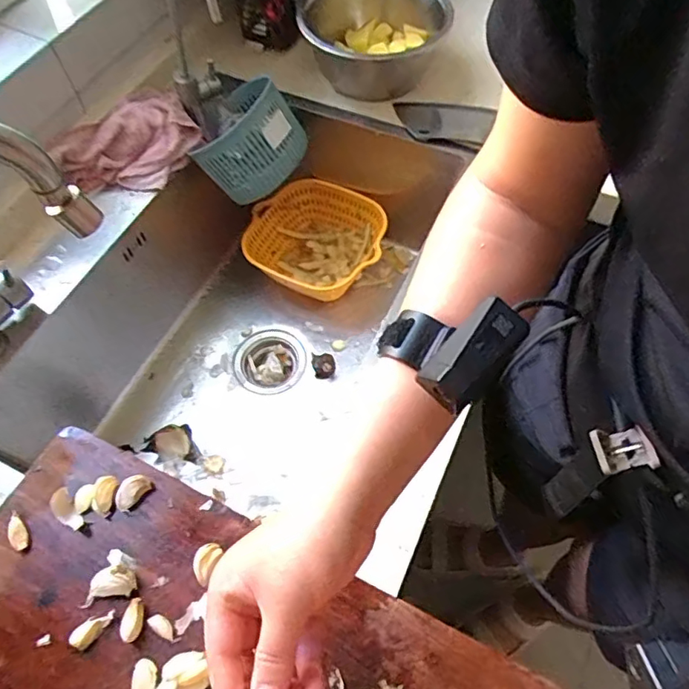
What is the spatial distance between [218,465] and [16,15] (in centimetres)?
60.6

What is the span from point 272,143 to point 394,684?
2.066ft

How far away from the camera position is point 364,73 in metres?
0.778

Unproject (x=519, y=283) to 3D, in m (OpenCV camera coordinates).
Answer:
(0.116, -0.041, 0.361)

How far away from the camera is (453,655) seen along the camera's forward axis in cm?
43.1

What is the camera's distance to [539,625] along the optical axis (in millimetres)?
1077

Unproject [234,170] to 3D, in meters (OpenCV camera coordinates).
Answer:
(-0.146, -0.232, 0.725)

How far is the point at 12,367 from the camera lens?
23.70 inches

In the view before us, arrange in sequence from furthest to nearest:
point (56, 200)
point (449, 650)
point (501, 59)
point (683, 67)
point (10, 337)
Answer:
1. point (10, 337)
2. point (449, 650)
3. point (56, 200)
4. point (501, 59)
5. point (683, 67)

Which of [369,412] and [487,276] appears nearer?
[487,276]

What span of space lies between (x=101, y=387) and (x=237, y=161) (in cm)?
35.7

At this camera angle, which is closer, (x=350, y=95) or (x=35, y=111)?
(x=35, y=111)

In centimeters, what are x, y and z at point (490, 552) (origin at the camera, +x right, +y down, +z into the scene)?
(31.2, 44.6, 116.5)

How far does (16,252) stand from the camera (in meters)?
0.633

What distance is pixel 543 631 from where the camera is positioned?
3.553 feet

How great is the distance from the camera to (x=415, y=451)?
0.341m

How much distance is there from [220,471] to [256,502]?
0.067 m

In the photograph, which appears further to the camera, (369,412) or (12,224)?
(369,412)

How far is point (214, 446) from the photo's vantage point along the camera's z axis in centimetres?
75.5

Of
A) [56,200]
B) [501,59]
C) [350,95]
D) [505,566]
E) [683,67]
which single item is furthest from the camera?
[505,566]

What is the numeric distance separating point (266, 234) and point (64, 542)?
559mm

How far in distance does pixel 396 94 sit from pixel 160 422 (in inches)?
23.00

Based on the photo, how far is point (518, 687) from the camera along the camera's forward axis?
417 millimetres
